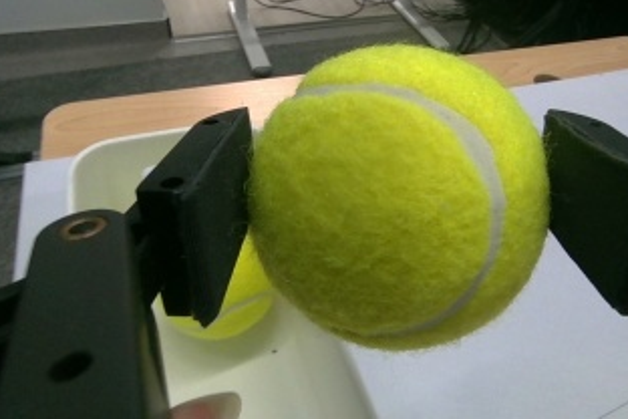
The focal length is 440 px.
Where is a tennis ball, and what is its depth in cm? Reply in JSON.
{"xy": [399, 184], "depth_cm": 8.3}
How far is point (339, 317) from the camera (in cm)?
9.3
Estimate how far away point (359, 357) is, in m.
0.261
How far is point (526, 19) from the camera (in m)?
1.844
